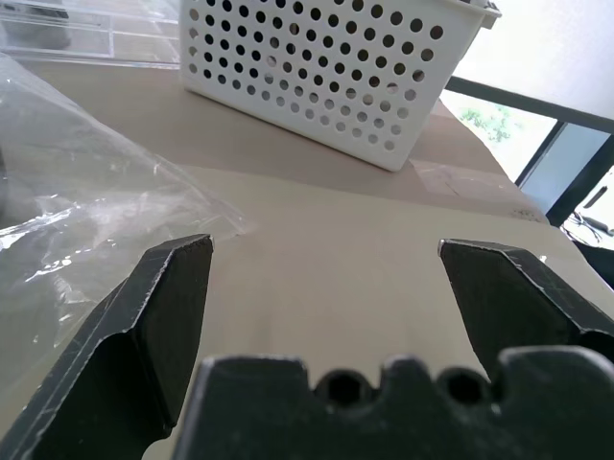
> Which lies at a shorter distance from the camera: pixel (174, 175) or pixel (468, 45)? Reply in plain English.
I'd say pixel (174, 175).
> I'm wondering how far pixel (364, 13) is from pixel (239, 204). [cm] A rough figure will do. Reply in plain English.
14 cm
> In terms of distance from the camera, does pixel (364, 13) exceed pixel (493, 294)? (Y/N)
Y.
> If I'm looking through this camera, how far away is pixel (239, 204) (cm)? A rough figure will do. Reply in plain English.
That's 19 cm.
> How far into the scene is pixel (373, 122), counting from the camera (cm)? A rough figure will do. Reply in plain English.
26 cm.
